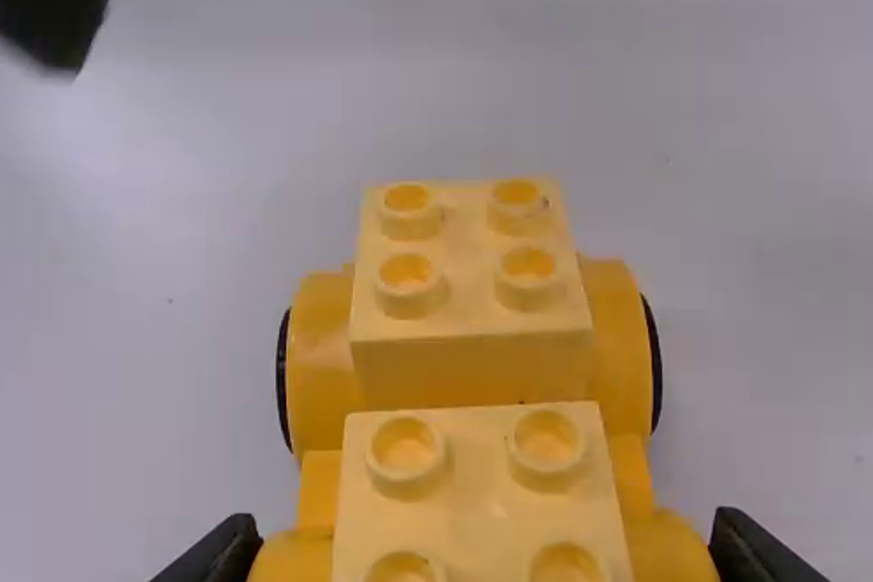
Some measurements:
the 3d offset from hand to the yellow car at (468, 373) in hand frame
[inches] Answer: I'd say 0.1 inches left, 0.8 inches up and 0.5 inches forward.
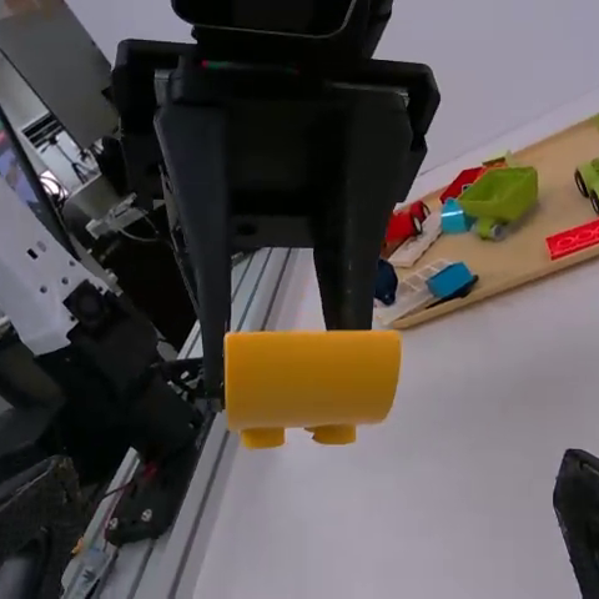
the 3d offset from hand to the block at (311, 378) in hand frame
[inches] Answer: I'd say 0.1 inches left, 0.9 inches up and 0.1 inches forward.
